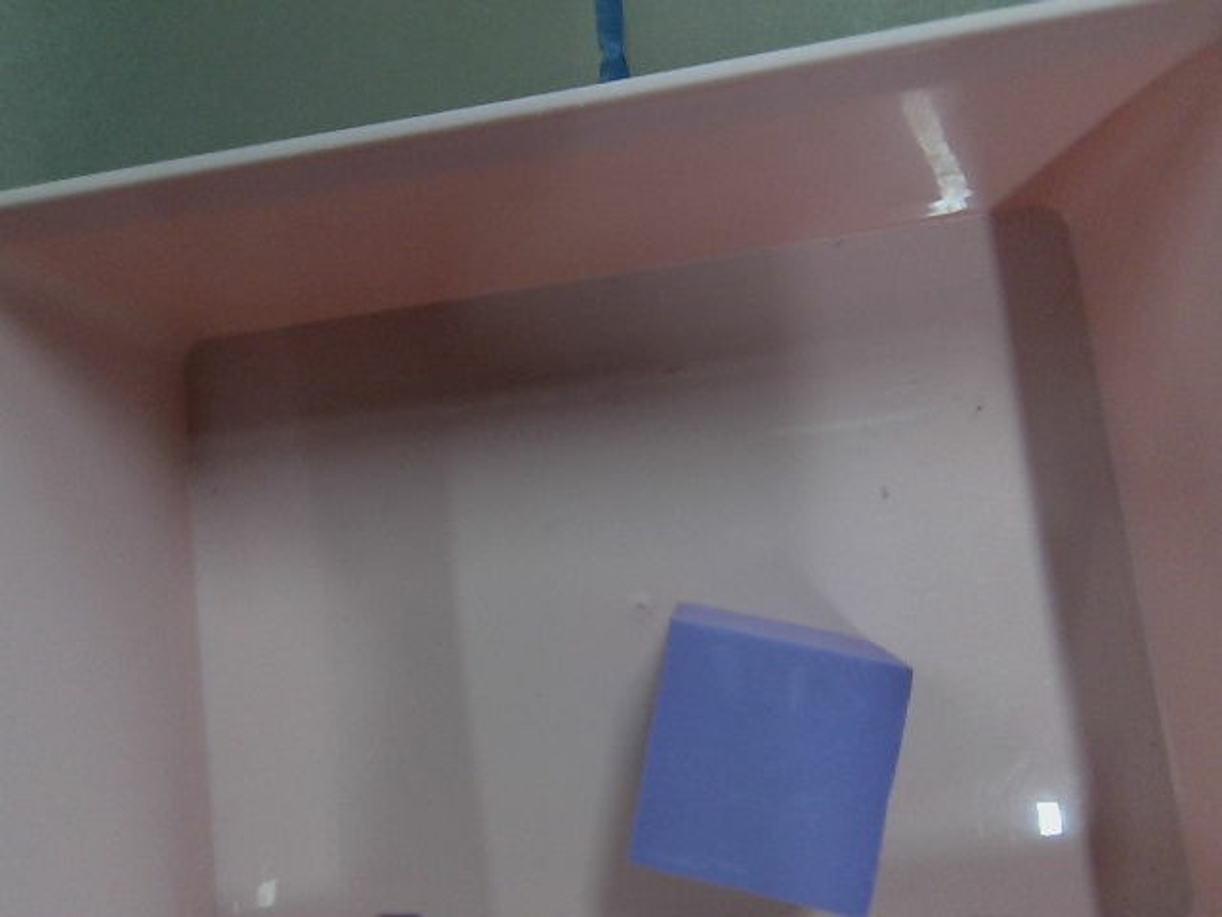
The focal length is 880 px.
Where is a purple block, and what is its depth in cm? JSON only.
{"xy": [778, 717], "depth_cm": 21.7}
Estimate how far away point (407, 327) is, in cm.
30.4
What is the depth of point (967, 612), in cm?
27.2
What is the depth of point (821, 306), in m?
0.287
